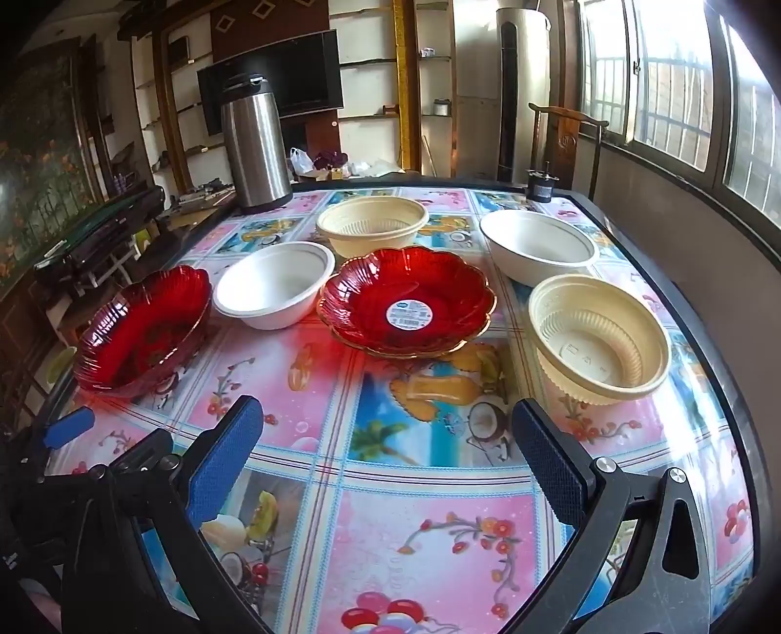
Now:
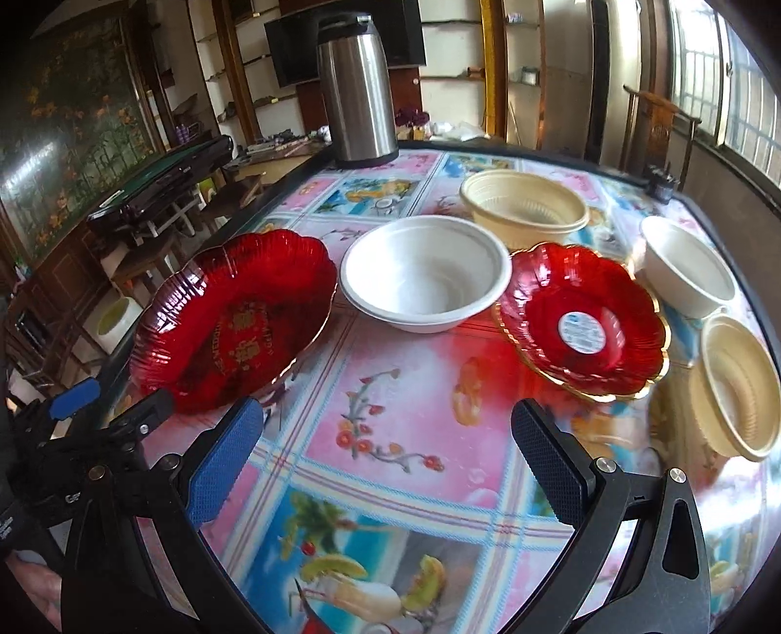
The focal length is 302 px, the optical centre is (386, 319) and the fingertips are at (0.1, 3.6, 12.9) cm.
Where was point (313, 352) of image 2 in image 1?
[198, 352]
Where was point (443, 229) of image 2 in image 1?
[294, 251]
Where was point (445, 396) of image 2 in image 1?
[284, 372]
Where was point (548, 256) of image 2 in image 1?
[378, 258]
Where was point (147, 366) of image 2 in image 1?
[85, 371]
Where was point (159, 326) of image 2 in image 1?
[93, 340]
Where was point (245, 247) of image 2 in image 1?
[157, 281]
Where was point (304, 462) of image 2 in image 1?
[186, 426]
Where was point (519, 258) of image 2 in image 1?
[350, 263]
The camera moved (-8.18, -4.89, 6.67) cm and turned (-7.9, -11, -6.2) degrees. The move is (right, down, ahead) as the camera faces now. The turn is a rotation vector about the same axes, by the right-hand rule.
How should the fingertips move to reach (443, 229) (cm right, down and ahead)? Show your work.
In image 1: (294, 251)
Lens distortion: too large to triangulate
Depth by eye ≈ 26.7 cm
Right of the camera ≈ 5.2 cm
Down from the camera ≈ -8.3 cm
From the fingertips = (right, down, depth) − fingertips = (5.2, -8.3, 26.7) − (0.1, 3.6, 12.9) = (5.1, -11.9, 13.8) cm
If I closed now, would that point be between the fingertips? no
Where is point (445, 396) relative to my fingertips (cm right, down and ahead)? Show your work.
In image 1: (284, 372)
Lens distortion: too large to triangulate
Depth by eye ≈ 19.8 cm
Right of the camera ≈ 4.0 cm
Down from the camera ≈ 5.2 cm
From the fingertips = (right, down, depth) − fingertips = (4.0, 5.2, 19.8) − (0.1, 3.6, 12.9) = (3.9, 1.6, 6.9) cm
If I closed now, would that point be between the fingertips? no
